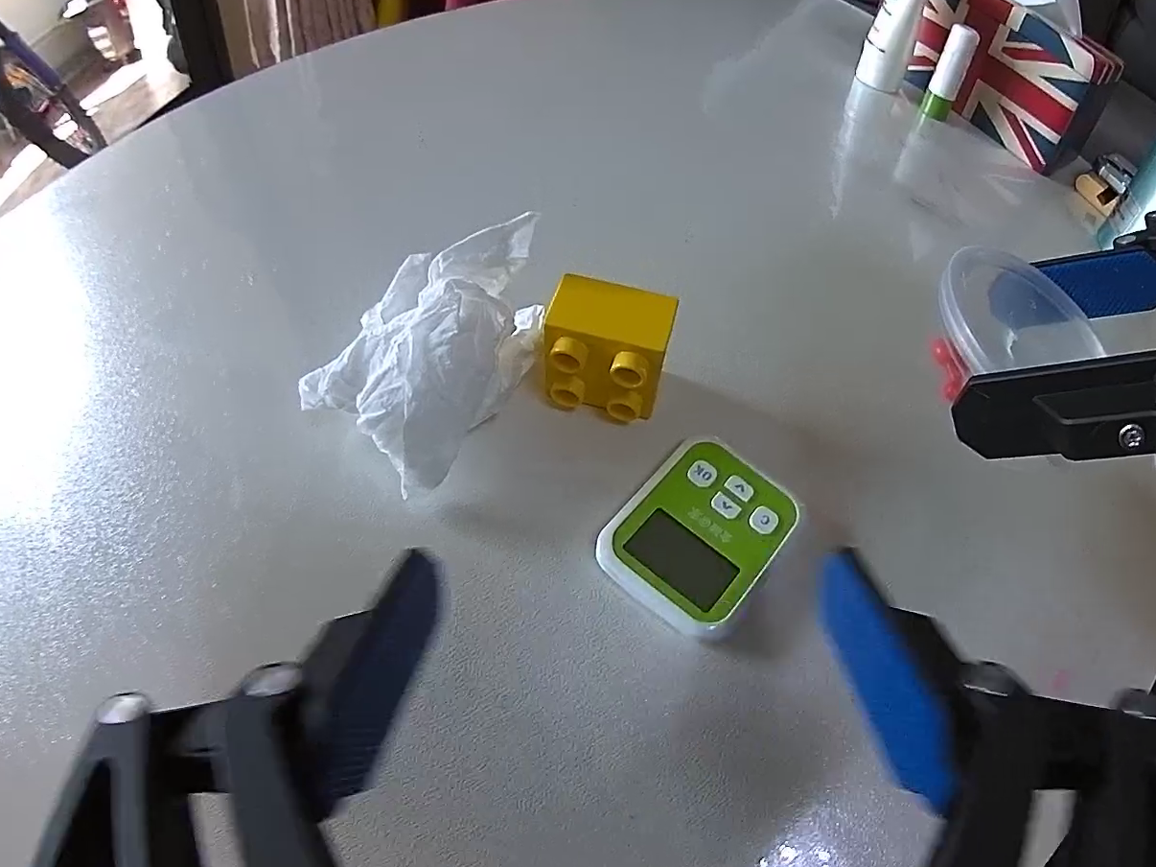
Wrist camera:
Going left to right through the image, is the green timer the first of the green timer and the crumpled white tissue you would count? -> No
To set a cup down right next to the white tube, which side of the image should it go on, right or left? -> Right
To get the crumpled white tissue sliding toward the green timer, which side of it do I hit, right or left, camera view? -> Left
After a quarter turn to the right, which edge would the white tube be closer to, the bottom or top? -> Bottom
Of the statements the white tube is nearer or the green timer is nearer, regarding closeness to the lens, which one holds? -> The green timer is nearer
